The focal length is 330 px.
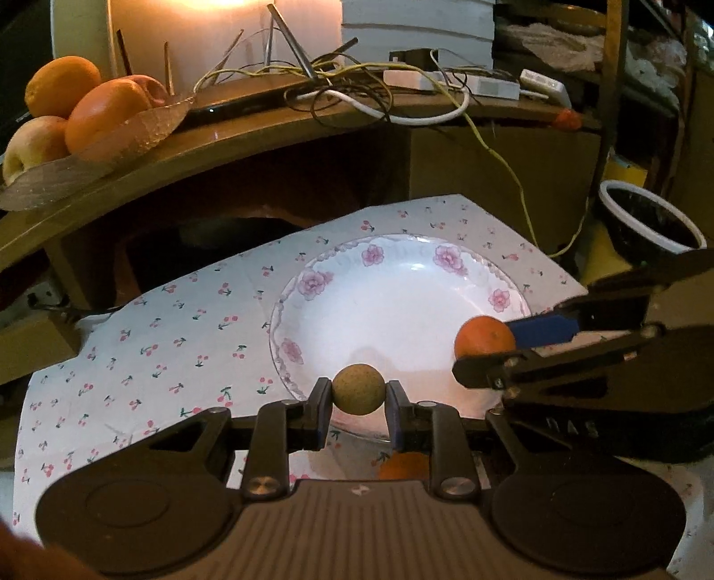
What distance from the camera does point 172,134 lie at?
0.295 m

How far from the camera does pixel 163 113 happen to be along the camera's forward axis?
197 millimetres

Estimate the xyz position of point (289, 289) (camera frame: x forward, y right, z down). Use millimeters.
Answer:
(240, -51, -14)

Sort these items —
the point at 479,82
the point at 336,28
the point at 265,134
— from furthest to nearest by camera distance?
the point at 336,28 > the point at 479,82 > the point at 265,134

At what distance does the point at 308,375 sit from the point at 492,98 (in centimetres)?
48.9

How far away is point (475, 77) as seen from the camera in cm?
41.6

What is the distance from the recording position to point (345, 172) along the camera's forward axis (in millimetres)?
449

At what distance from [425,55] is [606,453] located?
53.8 cm

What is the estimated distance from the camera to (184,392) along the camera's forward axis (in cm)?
21.8

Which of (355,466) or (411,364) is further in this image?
(411,364)

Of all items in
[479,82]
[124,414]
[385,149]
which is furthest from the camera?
[479,82]

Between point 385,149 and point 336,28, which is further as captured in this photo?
point 336,28

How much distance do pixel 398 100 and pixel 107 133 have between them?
0.304 meters

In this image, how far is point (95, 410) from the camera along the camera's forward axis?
20.1 centimetres

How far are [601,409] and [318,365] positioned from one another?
178mm

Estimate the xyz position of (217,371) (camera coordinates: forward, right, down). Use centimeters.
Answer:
(23.2, -10.6, 4.7)

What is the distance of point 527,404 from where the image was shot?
0.310 feet

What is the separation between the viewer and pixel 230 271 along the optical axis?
0.308 metres

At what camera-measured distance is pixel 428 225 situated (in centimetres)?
34.3

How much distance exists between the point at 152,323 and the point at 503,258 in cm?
34.3

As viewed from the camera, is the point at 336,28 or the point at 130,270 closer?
the point at 130,270

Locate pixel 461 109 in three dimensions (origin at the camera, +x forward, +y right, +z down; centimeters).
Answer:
(31.7, 11.6, -22.8)

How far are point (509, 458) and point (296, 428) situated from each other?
6.4cm
